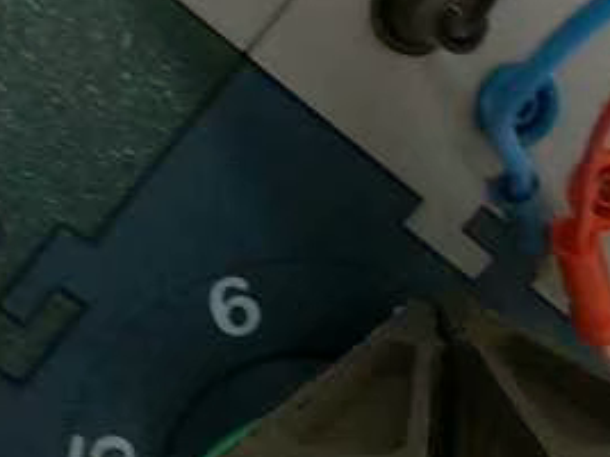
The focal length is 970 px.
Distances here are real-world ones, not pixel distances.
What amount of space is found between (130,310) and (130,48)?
40mm

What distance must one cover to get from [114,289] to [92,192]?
0.02 meters

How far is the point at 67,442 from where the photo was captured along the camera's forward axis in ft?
0.52

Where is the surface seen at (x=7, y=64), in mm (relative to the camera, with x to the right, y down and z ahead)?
(-42, -24, 141)

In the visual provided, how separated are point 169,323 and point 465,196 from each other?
0.05m

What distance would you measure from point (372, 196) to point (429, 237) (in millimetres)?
12

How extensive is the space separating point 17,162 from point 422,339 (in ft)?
0.22

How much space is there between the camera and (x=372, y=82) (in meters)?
0.15

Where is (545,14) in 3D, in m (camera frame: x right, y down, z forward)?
(0.038, -0.034, 0.150)

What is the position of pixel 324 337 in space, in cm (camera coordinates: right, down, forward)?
(0.4, 1.8, 15.9)

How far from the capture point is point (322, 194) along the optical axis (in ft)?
0.50

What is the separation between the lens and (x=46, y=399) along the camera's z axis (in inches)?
6.09

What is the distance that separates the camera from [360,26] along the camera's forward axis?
146 mm

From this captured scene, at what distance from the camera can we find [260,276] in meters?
0.15

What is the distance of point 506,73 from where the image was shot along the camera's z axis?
0.15 metres

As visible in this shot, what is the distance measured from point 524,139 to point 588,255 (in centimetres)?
2.3

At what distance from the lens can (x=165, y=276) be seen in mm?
152

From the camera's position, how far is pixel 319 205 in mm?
153
